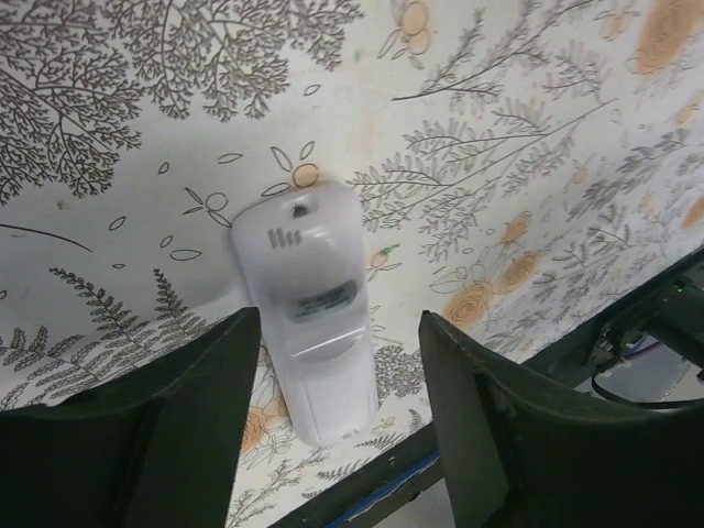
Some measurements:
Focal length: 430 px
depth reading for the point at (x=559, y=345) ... 0.369 m.
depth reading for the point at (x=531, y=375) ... 0.090 m.
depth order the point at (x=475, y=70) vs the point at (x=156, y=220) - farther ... The point at (x=475, y=70).
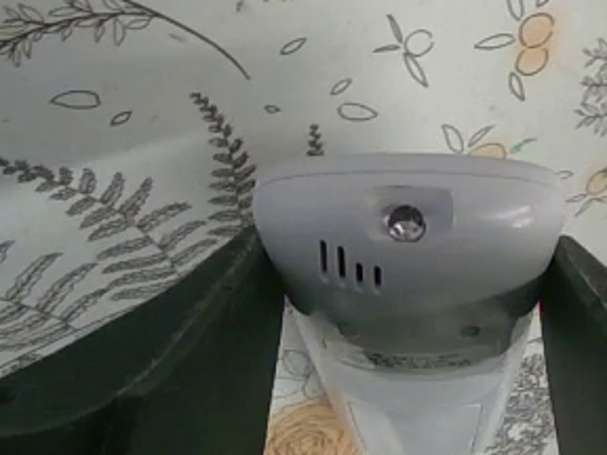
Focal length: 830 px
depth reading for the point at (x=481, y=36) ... 0.186 m.
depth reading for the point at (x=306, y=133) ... 0.185 m.
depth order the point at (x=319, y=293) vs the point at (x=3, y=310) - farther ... The point at (x=3, y=310).
